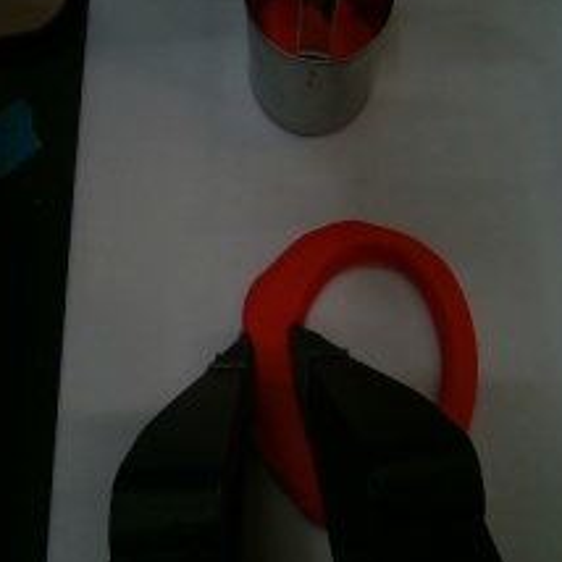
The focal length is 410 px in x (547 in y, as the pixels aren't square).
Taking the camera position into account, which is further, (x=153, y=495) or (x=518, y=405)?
(x=518, y=405)

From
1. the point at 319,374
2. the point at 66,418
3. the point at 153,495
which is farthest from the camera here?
the point at 66,418

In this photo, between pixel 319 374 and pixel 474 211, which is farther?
pixel 474 211

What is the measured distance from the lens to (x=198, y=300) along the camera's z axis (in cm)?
15.8

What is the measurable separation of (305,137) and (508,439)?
0.379 ft

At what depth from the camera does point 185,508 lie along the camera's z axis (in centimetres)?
6.9

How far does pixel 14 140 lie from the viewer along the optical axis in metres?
0.17

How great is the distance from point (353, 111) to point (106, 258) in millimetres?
110

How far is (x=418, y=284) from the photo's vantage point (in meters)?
0.16

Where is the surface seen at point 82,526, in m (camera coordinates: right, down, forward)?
(-0.069, 0.064, 0.138)

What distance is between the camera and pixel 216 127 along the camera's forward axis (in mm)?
176

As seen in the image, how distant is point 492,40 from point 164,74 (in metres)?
0.15

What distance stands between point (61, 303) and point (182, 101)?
0.269ft

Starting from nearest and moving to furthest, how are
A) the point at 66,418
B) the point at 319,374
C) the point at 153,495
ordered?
the point at 153,495
the point at 319,374
the point at 66,418

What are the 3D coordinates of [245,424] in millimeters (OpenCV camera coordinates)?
(-10, 31, 120)

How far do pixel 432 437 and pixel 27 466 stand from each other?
13.8cm

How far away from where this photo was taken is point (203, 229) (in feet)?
0.54

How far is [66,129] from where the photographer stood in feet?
0.57

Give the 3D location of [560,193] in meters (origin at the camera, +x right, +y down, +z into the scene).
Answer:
(0.114, -0.027, 0.171)

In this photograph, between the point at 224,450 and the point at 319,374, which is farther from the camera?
the point at 319,374

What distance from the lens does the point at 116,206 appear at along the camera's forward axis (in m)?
0.17

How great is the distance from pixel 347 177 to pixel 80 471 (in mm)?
133

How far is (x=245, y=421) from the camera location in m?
0.12
